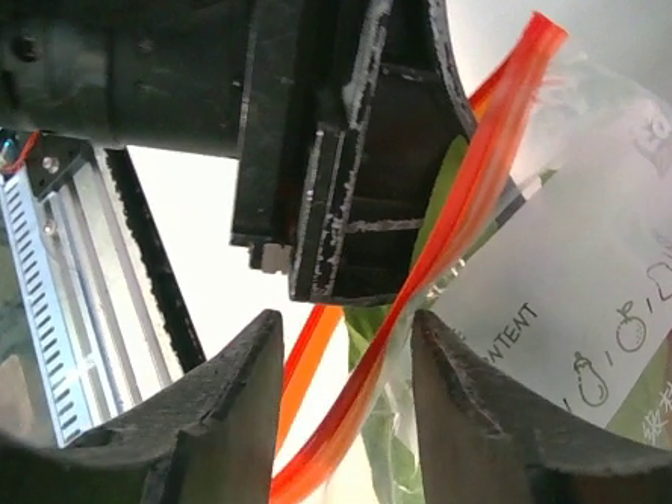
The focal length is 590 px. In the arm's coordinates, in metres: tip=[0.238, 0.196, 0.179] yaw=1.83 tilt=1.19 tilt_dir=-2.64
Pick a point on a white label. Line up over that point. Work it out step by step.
White label: at (568, 300)
Going straight down, the gripper lands at: (519, 356)
Offset right in the picture ≈ 0.047 m
Offset up in the picture ≈ 0.007 m
Picture right, in the arm's axes = (cos(yaw), sin(yaw)) = (cos(1.83), sin(1.83)) = (-0.256, 0.967)
Picture up, in the arm's axes = (-sin(yaw), cos(yaw)) = (-0.967, -0.256)
Move = offset right × picture right + offset up × picture up = 0.047 × (-0.256, 0.967) + 0.007 × (-0.967, -0.256) = (-0.019, 0.044) m
Goal = tip + move = (0.238, 0.196) + (-0.019, 0.044) = (0.219, 0.240) m
Distance to move = √((-0.019)² + 0.044²) = 0.048 m
Lined up before the move (within 0.02 m)? 0.048 ≥ 0.02, so no
